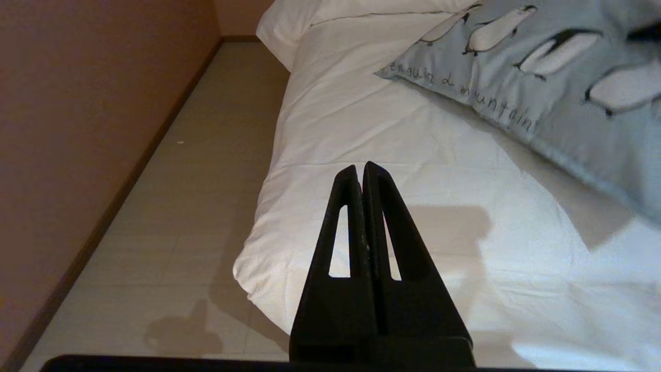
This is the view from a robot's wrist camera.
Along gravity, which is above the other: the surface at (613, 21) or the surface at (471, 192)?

The surface at (613, 21).

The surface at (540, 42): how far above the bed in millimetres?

131 mm.

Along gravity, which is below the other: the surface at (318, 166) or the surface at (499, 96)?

The surface at (318, 166).

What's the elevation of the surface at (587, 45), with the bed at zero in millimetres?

140 mm.

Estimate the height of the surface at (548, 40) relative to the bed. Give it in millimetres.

135 mm.

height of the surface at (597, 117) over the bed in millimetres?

98 mm.

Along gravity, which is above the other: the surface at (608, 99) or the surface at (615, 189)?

The surface at (608, 99).

